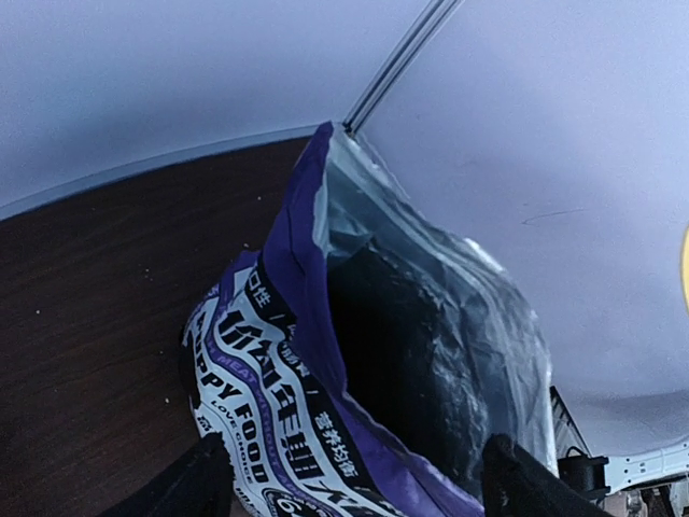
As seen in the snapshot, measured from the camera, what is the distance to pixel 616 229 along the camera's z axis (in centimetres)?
47.6

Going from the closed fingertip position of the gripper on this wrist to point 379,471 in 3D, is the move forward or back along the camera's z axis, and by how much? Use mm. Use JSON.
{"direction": "forward", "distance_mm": 49}

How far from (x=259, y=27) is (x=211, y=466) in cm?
47.6

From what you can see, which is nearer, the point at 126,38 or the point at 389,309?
the point at 389,309

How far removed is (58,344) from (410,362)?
1.177ft

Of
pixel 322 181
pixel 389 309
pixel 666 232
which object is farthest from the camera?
pixel 666 232

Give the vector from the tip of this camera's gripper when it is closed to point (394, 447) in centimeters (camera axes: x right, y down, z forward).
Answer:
(1.4, 1.4, 3.2)

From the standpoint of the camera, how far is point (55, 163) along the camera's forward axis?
333 mm

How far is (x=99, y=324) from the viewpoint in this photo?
0.326 m

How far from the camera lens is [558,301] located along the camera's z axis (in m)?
0.589

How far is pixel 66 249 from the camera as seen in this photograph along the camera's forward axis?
33.6 cm

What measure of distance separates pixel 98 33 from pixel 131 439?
411 mm

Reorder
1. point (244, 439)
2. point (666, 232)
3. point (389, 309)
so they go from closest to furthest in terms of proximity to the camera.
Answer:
point (389, 309) → point (244, 439) → point (666, 232)

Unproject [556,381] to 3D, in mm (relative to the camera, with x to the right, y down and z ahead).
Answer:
(415, 231, 640)

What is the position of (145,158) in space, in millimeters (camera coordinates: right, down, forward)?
(-301, -159, 450)

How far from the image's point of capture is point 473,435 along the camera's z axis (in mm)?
154

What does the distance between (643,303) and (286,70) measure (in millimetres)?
689

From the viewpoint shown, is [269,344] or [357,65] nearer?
[269,344]

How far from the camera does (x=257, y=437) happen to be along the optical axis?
0.207 m

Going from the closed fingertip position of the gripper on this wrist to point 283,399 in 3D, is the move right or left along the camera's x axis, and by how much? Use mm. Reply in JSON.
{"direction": "left", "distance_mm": 39}

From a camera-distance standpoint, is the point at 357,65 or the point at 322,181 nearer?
the point at 322,181

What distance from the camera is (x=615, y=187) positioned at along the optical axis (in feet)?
1.493

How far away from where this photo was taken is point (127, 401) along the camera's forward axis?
0.307 metres

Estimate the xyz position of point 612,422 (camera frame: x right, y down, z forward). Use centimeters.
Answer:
(53.3, 31.7, 57.1)

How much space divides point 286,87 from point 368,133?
25.7 centimetres

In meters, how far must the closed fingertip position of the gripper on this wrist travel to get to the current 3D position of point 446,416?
0.087
